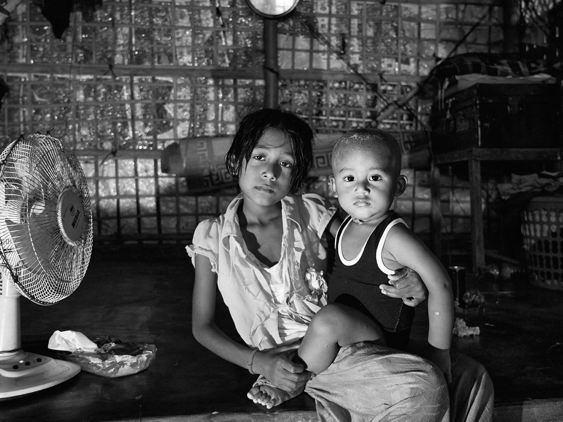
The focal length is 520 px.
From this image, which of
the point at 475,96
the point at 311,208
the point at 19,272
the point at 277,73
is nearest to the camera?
the point at 19,272

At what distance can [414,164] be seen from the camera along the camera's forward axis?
5.40 metres

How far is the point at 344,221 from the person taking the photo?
187cm

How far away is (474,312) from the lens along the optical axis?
118 inches

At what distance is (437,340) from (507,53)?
13.4ft

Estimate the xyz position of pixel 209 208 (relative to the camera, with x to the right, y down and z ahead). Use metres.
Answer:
(-0.77, -0.03, 5.54)

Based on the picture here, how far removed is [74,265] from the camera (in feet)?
5.80

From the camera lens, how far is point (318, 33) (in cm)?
533

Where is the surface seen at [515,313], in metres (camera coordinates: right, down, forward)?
(1.35, 0.59, 2.99)

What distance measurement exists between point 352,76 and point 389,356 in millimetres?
4338

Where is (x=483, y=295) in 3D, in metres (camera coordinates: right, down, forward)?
(1.23, 0.51, 3.16)

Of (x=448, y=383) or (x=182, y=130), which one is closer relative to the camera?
(x=448, y=383)

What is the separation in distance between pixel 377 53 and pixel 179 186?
2.51 m

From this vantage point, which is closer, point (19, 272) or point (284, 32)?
point (19, 272)

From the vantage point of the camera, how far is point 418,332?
2.62 metres

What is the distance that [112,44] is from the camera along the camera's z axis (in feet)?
17.3

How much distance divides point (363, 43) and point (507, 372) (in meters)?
4.12

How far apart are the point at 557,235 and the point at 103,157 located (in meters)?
4.22

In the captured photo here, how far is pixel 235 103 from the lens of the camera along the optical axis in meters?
5.44

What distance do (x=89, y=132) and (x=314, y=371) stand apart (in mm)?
4441

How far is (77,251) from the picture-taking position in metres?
1.78

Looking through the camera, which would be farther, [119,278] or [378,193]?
[119,278]

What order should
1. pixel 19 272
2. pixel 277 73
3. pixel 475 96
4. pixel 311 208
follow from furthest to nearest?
pixel 277 73 → pixel 475 96 → pixel 311 208 → pixel 19 272
